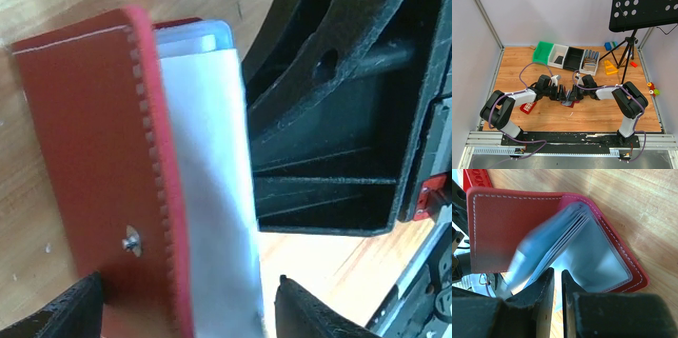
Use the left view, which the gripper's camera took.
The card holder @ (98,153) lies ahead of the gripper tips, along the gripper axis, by 1.2 centimeters.
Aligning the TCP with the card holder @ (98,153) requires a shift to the left.
